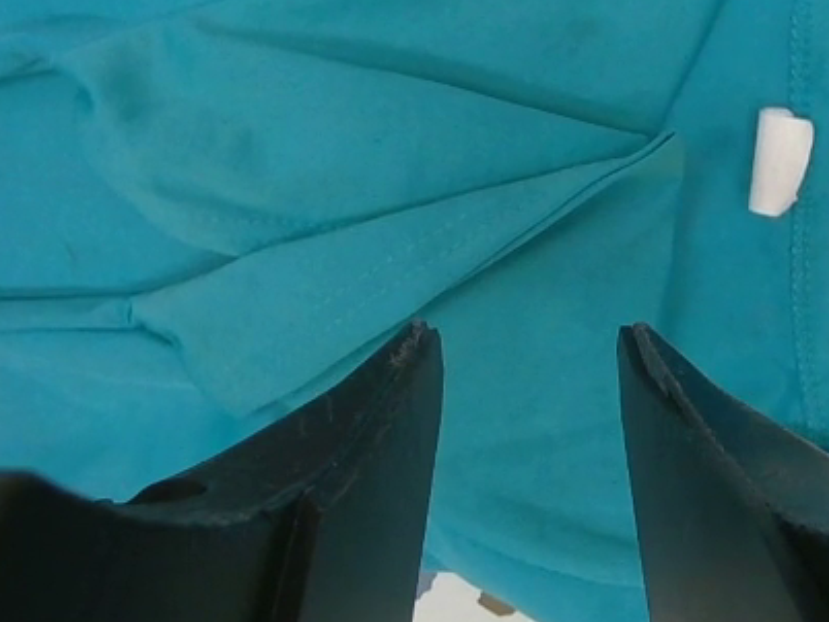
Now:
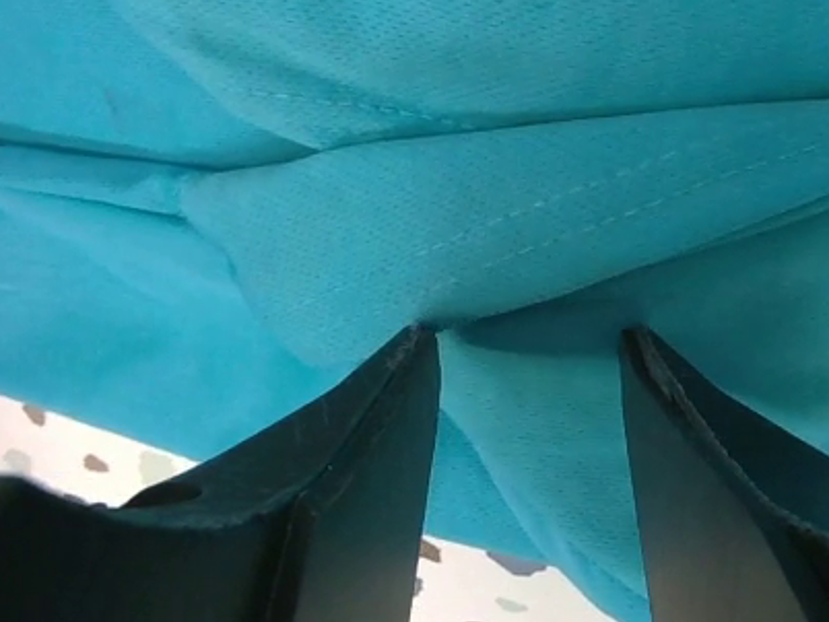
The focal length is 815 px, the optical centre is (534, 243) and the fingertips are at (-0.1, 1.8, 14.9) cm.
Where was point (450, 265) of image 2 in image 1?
[336, 311]
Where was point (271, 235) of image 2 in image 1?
[210, 318]
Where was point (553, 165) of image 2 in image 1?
[395, 235]
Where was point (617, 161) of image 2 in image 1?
[432, 226]
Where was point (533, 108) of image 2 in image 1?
[378, 206]
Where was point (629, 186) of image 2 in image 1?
[441, 238]
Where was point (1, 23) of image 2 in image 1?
out of view
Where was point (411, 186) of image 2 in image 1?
[306, 265]
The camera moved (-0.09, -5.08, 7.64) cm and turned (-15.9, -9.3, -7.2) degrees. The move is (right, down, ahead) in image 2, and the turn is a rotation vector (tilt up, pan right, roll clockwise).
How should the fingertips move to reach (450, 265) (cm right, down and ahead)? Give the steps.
Same point in image 1: (336, 311)
Lens distortion: small
With the camera's turn undone = (336, 311) rotated by (15.9, 9.3, 7.2) degrees = (477, 67)
Disparity in y = 67 − 265 = -198 px
Pixels from centre = 67 − 243 = -176 px
Depth = (focal length × move down − pixels from centre × move ahead) / disparity = (815 × (-5.08) − (-176) × 7.64) / (-198) = (-4140.2 − (-1344.64)) / (-198) = -2795.56 / (-198) = 14.1 cm
Right of the camera = (x − centre x) × depth / focal length = (450 − 534) × 14.1 / 815 = -1.5 cm
Down from the camera = (y − centre y) × depth / focal length = (265 − 243) × 14.1 / 815 = 0.4 cm
Offset = (right, down, depth) − fingertips = (-1.5, 0.4, 14.1) − (-0.1, 1.8, 14.9) = (-1.4, -1.4, -0.8) cm
If I closed now, would that point be between the fingertips? maybe
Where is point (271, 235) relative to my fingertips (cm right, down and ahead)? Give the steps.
Same point in image 1: (210, 318)
Lens distortion: small
With the camera's turn undone = (210, 318) rotated by (15.9, 9.3, 7.2) degrees = (358, 60)
Disparity in y = 60 − 235 = -175 px
Pixels from centre = 60 − 243 = -183 px
Depth = (focal length × move down − pixels from centre × move ahead) / disparity = (815 × (-5.08) − (-183) × 7.64) / (-175) = (-4140.2 − (-1398.12)) / (-175) = -2742.08 / (-175) = 15.7 cm
Right of the camera = (x − centre x) × depth / focal length = (271 − 534) × 15.7 / 815 = -5.1 cm
Down from the camera = (y − centre y) × depth / focal length = (235 − 243) × 15.7 / 815 = -0.2 cm
Offset = (right, down, depth) − fingertips = (-5.1, -0.2, 15.7) − (-0.1, 1.8, 14.9) = (-5.0, -2.0, 0.8) cm
If I closed now, would that point be between the fingertips? no
